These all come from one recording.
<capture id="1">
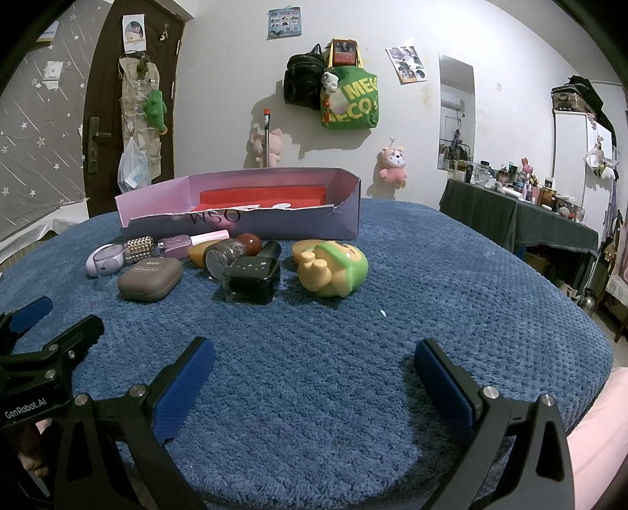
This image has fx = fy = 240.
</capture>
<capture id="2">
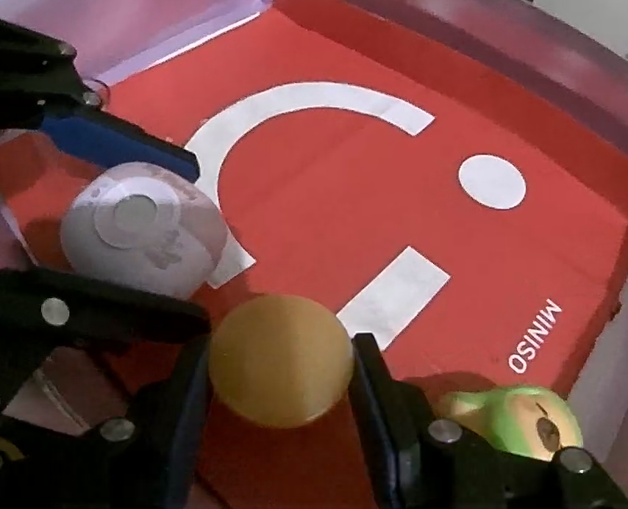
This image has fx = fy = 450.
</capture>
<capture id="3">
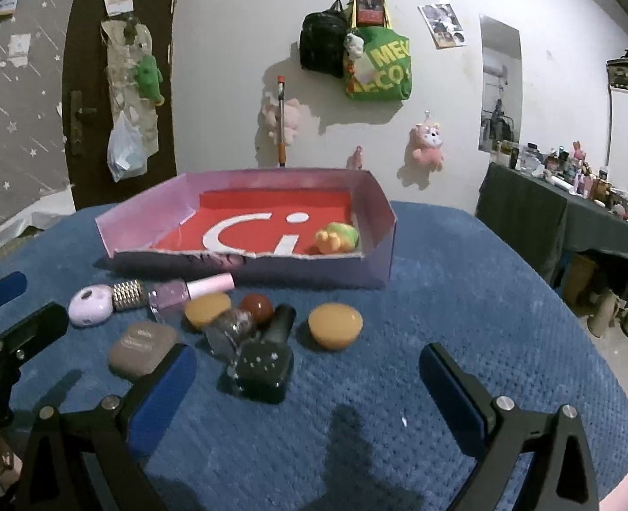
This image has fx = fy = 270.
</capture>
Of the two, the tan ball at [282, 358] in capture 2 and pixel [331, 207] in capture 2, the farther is pixel [331, 207] in capture 2.
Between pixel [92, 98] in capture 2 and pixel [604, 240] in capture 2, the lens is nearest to pixel [92, 98] in capture 2.
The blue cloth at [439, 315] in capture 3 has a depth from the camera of 21 cm.
